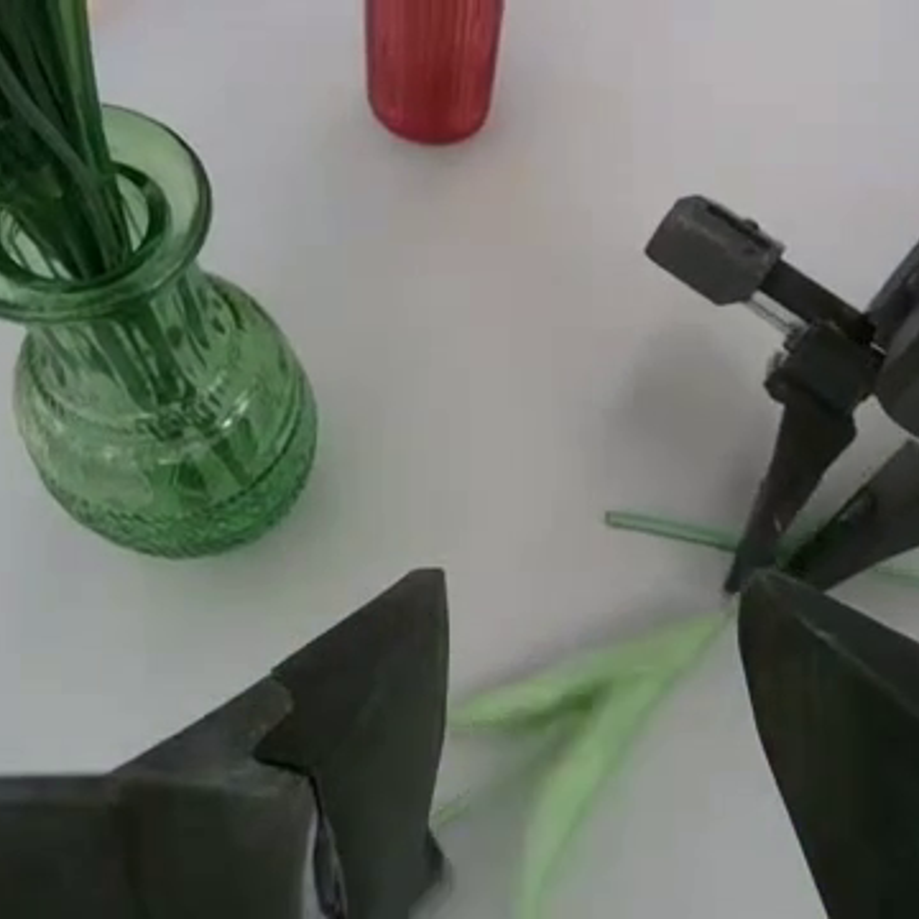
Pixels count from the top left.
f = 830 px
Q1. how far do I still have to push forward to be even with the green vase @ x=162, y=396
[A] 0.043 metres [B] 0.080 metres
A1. [B] 0.080 metres

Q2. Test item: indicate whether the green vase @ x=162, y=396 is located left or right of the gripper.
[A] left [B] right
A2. [A] left

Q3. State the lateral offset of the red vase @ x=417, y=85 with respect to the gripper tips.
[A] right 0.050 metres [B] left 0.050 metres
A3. [B] left 0.050 metres

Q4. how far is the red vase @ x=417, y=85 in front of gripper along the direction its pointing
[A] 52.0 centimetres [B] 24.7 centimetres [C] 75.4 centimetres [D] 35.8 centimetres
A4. [B] 24.7 centimetres

